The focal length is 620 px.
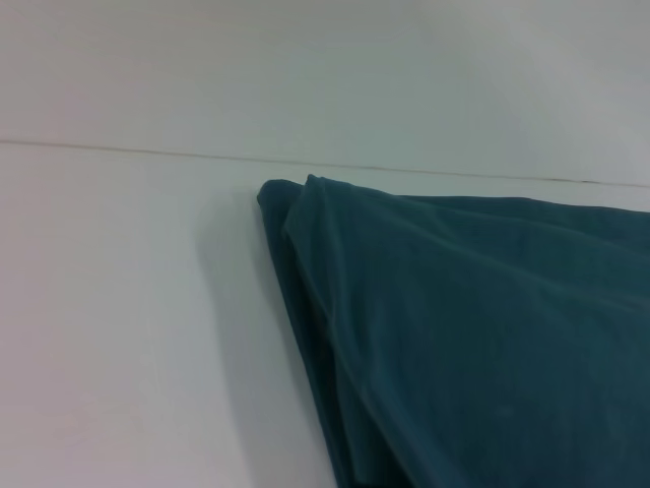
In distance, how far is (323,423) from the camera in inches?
9.56

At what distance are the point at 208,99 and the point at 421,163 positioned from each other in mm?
143

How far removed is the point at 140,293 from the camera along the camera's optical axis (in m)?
0.264

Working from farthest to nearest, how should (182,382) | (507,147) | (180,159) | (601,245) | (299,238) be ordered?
(507,147) > (601,245) > (180,159) > (299,238) > (182,382)

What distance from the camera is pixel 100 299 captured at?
25.6 centimetres

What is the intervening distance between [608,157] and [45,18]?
1.382 ft

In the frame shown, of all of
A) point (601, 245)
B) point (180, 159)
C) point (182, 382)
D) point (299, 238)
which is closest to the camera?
point (182, 382)

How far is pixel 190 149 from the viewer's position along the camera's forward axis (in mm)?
347

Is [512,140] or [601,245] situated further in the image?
[512,140]

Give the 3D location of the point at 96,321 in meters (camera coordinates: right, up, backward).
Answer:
(-0.088, -0.029, -0.248)

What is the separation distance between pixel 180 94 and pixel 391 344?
9.02 inches

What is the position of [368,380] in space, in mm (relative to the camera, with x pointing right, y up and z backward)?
(18, -47, -219)

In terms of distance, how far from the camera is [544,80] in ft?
1.867

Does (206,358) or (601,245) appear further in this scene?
(601,245)

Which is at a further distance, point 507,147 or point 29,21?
point 507,147

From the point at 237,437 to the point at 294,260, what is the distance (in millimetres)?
96

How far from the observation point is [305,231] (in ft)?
0.945

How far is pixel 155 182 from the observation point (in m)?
0.319

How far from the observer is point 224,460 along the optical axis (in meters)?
0.221

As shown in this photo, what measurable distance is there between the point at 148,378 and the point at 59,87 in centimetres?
20.0

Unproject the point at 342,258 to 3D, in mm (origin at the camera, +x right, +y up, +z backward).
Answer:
(10, -4, -261)

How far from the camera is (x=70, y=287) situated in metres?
0.256

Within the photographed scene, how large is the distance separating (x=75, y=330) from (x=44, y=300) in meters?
0.020
